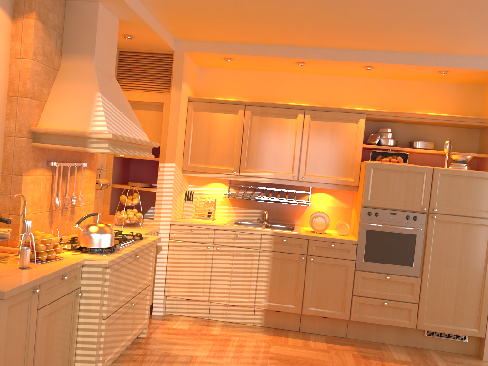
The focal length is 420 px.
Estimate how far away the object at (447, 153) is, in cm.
401.3
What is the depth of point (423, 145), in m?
4.230
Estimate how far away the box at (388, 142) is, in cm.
432.6
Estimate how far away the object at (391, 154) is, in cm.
407.5
